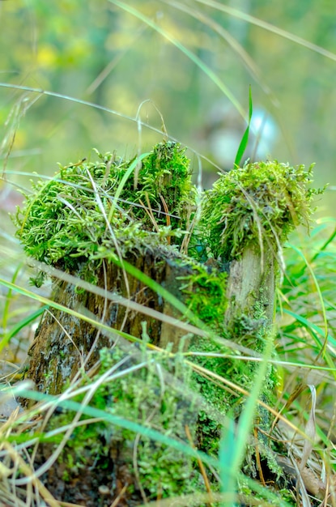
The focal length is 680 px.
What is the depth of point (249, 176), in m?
0.456
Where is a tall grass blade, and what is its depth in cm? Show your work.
Location: (245, 134)
Endpoints: (238, 166), (250, 85)
Size in the image = √((250 − 238)² + (166 − 85)²) = 82 px
True size ≈ 6.0 cm
Distance = focal length × true size ÷ size in the image = 680 × 6.0 ÷ 82 = 49.8 cm
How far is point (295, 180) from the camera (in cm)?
46.2
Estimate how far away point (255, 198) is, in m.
0.448
